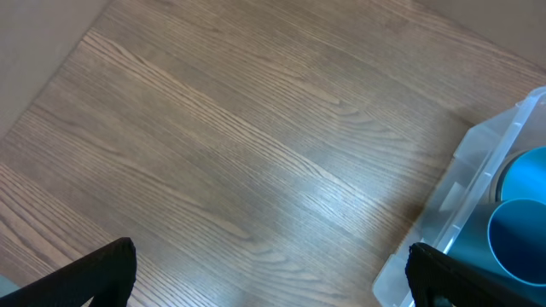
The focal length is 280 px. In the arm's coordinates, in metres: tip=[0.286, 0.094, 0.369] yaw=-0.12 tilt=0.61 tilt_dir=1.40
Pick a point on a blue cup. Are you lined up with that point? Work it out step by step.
Blue cup: pixel (516, 241)
Spot straight below the gripper: (264, 209)
Error right in the image ~ 0.336 m
Error up in the image ~ -0.035 m
Image right, in the arm's axes = (cos(yaw), sin(yaw)) = (cos(-0.12), sin(-0.12)) = (0.993, -0.120)
Image up, in the arm's axes = (-sin(yaw), cos(yaw)) = (0.120, 0.993)
Move = error right * image right + error up * image up = 0.336 * (0.993, -0.120) + (-0.035) * (0.120, 0.993) = (0.329, -0.075) m
Target = tip + move = (0.286, 0.094) + (0.329, -0.075) = (0.615, 0.019) m
Length of the move = sqrt(0.329**2 + (-0.075)**2) = 0.337 m
Lined up (within 0.02 m)? 0.337 >= 0.02, so no
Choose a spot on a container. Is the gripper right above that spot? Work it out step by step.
Container: pixel (510, 133)
Spot straight below the gripper: (264, 209)
Error right in the image ~ 0.318 m
Error up in the image ~ 0.105 m
Image right, in the arm's axes = (cos(yaw), sin(yaw)) = (cos(-0.12), sin(-0.12)) = (0.993, -0.120)
Image up, in the arm's axes = (-sin(yaw), cos(yaw)) = (0.120, 0.993)
Move = error right * image right + error up * image up = 0.318 * (0.993, -0.120) + 0.105 * (0.120, 0.993) = (0.328, 0.066) m
Target = tip + move = (0.286, 0.094) + (0.328, 0.066) = (0.614, 0.160) m
Length of the move = sqrt(0.328**2 + 0.066**2) = 0.335 m
Lined up (within 0.02 m)? 0.335 >= 0.02, so no
